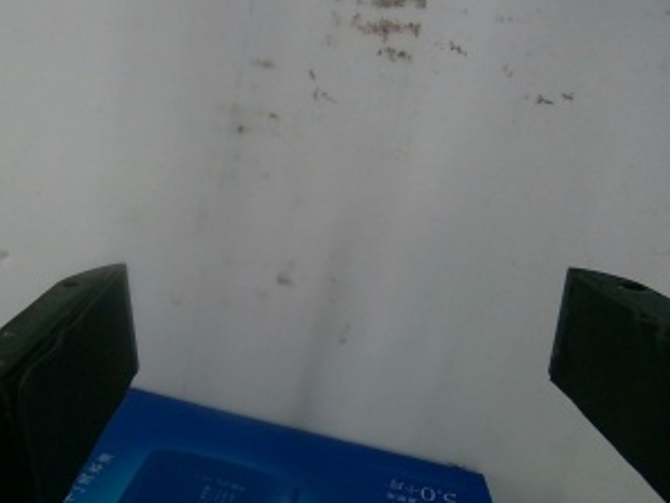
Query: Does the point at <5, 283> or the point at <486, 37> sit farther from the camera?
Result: the point at <5, 283>
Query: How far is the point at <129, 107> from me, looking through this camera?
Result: 23.3 cm
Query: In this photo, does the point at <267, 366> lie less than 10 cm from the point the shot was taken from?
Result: no
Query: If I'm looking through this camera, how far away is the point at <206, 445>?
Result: 22.7 cm
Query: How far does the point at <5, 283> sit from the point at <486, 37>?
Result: 27.3 cm
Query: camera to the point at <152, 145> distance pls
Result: 23.6 cm
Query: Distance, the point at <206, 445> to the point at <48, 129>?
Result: 17.7 cm
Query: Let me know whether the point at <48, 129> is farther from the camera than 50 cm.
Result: no
